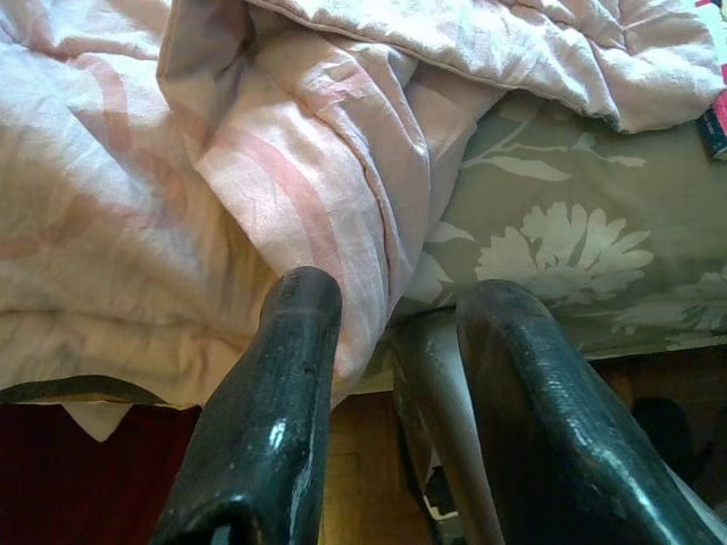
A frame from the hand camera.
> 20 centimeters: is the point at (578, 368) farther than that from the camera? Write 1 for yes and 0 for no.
0
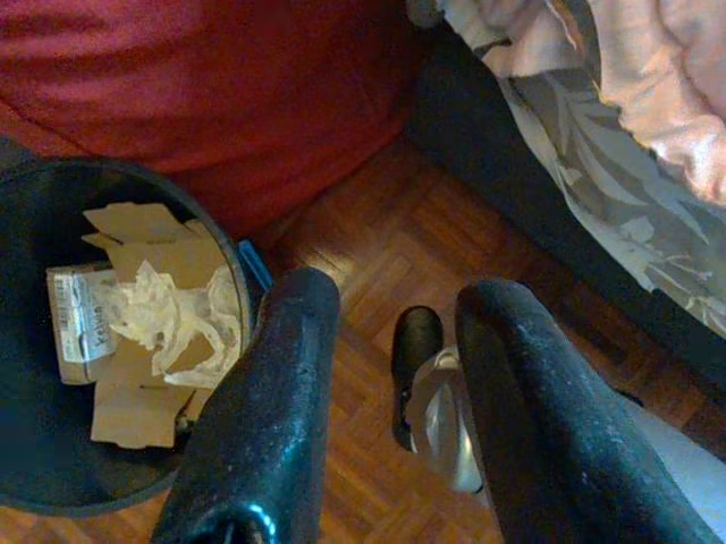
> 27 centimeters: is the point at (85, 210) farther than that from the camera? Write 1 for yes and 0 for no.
1
